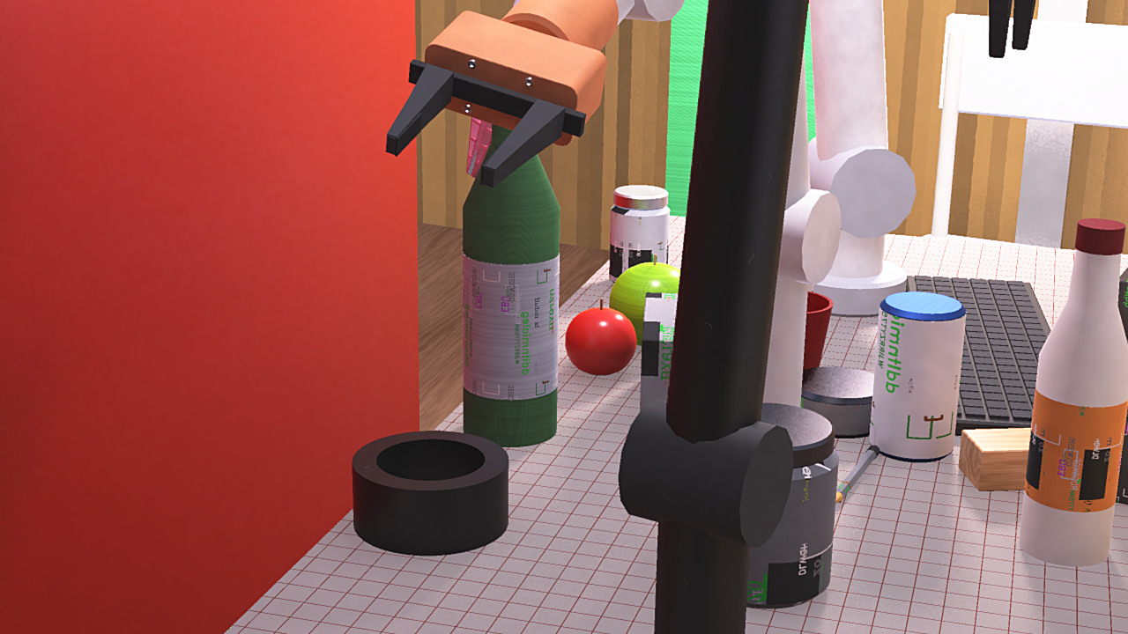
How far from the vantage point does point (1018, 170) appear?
3.97m

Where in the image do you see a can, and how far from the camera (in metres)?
(916,376), 1.251 metres

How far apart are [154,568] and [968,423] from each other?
774 mm

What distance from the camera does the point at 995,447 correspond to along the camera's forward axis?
1220 millimetres

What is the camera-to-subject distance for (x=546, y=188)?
1.25 meters

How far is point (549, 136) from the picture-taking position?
88.0 cm

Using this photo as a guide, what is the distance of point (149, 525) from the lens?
5.074ft

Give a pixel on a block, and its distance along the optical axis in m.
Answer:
[995,458], 1.215 m

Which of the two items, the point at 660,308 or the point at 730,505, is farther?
the point at 660,308

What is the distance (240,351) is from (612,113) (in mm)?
2845

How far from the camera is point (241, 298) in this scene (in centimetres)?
168.4

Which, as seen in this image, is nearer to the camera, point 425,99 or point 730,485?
point 730,485

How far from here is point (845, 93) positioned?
1.59 m

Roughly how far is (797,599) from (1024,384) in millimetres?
467

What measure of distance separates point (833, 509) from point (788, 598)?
0.208 feet

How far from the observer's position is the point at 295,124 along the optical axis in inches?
69.48

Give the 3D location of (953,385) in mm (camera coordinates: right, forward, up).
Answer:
(301, 1262, -53)

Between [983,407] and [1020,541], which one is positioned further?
[983,407]

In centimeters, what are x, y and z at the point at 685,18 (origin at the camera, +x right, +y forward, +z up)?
(20.5, 276.2, 50.6)
